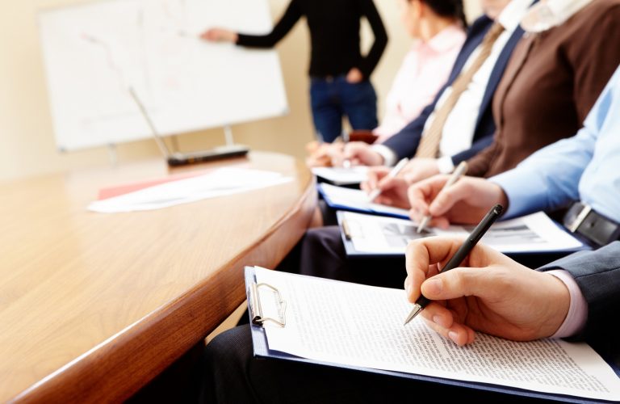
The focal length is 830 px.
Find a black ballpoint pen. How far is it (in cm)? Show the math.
Location: (461, 254)
Opposite edges: (404, 324), (500, 205)
Span in pixels = √((500 - 404)² + (324 - 205)²) = 153 px
Actual span ≈ 13.5 cm
Distance = focal length · actual span / span in pixels = 830 · 13.5 / 153 = 73.2 cm
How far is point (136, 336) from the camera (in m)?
0.65
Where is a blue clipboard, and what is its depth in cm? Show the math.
Location: (513, 254)
Opposite edges: (343, 240), (588, 250)
Span in pixels = √((588 - 343)² + (250 - 240)²) = 245 px
Actual span ≈ 27.0 cm
Distance = focal length · actual span / span in pixels = 830 · 27.0 / 245 = 91.5 cm
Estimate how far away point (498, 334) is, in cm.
75.7
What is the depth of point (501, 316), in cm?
75.1
